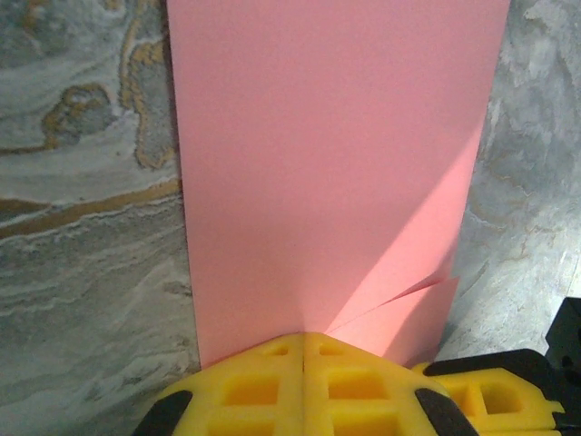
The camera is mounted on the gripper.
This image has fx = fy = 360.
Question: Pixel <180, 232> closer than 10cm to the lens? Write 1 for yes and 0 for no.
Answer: 1

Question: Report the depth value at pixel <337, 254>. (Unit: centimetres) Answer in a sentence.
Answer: The depth of pixel <337, 254> is 9cm.

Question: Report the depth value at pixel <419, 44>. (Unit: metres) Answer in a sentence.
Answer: In camera coordinates, pixel <419, 44> has a depth of 0.09m.

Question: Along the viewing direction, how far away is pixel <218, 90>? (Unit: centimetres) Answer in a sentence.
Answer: Pixel <218, 90> is at a depth of 6cm.

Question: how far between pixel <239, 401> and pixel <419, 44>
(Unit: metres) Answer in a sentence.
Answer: The estimated distance from pixel <419, 44> to pixel <239, 401> is 0.09m.

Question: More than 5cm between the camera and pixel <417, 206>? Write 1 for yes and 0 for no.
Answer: 1

